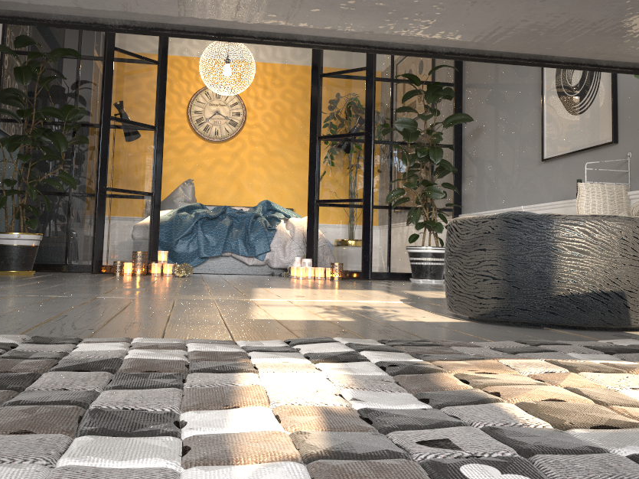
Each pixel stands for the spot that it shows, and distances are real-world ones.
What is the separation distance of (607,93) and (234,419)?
3830mm

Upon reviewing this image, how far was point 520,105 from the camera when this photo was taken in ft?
16.6

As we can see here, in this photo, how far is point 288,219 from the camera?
267 inches

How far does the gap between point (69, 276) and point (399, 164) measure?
293 cm

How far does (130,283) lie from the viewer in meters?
3.99

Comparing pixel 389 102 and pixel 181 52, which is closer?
pixel 389 102

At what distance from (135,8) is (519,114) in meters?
4.72

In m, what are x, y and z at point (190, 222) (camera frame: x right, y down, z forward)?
(-1.18, -0.16, 6.18)

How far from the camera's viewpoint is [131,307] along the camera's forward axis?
235 cm

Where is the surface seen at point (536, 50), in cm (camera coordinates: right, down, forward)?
(27, -23, 83)

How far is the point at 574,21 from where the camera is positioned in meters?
0.72

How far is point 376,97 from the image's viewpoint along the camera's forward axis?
5.99 metres

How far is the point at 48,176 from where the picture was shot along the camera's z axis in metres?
5.46

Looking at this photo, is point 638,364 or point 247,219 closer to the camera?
point 638,364

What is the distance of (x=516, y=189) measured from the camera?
5.09 metres

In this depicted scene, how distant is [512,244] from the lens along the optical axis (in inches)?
80.0

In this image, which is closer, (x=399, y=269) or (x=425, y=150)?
(x=425, y=150)

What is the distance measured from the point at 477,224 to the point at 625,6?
1.48m

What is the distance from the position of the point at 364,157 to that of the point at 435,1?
4905 mm

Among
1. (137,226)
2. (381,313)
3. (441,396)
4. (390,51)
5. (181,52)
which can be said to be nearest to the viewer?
(390,51)

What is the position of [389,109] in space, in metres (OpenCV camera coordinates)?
(0.63, -1.17, 6.01)

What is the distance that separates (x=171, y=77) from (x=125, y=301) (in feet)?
20.3

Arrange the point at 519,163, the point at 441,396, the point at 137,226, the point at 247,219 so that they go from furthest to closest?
the point at 247,219 → the point at 137,226 → the point at 519,163 → the point at 441,396
